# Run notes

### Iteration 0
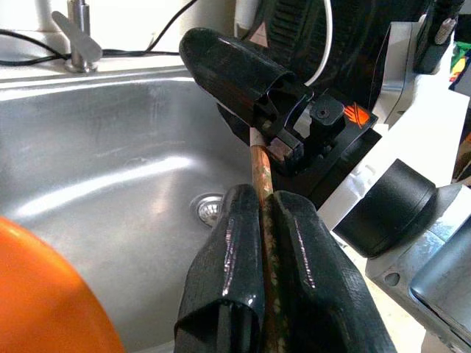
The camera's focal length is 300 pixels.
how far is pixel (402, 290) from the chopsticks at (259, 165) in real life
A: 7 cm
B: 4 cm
A
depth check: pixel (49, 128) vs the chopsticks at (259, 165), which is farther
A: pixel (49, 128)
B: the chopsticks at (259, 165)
A

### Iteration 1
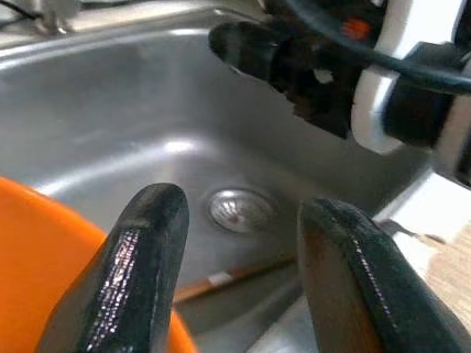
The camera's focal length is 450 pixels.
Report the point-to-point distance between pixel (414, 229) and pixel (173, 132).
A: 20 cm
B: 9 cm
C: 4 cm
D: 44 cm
D
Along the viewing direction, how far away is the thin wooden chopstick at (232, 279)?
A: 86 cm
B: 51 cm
B
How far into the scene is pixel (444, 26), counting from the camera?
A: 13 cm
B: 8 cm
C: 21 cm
C
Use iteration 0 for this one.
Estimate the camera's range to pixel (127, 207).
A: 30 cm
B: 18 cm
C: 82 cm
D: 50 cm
D
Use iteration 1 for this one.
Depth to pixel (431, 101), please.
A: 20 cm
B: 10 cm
A
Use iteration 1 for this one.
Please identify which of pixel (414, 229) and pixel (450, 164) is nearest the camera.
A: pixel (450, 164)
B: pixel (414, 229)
A
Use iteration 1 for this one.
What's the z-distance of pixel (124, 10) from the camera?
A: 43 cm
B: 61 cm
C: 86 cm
B
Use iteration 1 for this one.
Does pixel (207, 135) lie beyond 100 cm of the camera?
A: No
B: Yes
A
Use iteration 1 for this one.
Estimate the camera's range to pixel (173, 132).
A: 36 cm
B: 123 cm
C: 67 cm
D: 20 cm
C
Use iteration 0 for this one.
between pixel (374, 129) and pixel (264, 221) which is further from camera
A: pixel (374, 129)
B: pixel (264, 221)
A
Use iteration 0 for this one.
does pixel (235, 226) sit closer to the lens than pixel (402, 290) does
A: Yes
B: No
A
